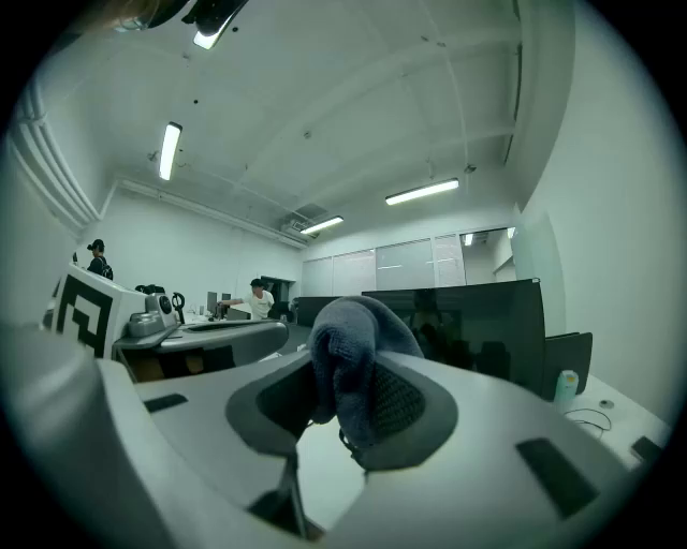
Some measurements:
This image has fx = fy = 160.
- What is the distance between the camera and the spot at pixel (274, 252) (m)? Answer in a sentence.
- The photo places the spot at pixel (274, 252) at a depth of 4.21 meters.
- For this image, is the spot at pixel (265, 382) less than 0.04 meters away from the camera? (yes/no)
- No
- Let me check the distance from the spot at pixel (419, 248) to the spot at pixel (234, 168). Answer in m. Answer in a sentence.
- Taking depth into account, the spot at pixel (419, 248) and the spot at pixel (234, 168) are 3.80 meters apart.
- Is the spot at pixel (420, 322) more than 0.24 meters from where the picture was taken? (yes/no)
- Yes
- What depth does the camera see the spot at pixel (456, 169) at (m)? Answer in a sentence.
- The spot at pixel (456, 169) has a depth from the camera of 2.44 meters.
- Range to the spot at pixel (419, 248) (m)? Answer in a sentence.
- The distance from the camera to the spot at pixel (419, 248) is 2.87 meters.
